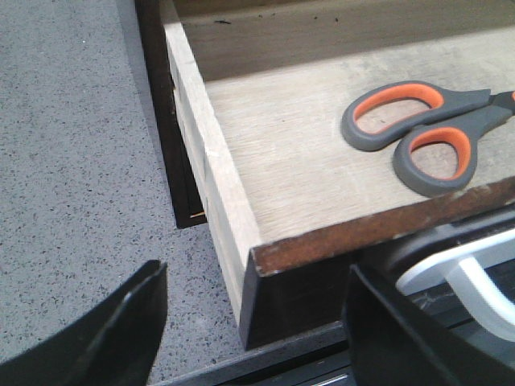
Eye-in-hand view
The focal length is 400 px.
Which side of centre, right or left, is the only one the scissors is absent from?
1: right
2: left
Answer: 2
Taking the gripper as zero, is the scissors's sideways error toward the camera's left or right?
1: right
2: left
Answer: 1
